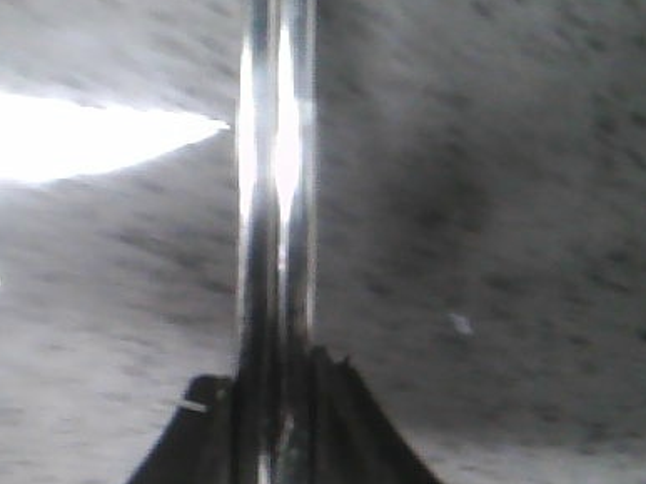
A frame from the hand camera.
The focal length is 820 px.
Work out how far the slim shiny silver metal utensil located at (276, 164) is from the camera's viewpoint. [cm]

12.0 centimetres

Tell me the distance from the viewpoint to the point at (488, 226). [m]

0.132 metres

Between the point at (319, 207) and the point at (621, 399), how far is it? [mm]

60 millimetres

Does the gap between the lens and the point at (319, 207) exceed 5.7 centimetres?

yes

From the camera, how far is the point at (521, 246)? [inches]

5.3 inches

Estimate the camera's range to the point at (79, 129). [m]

0.127 metres

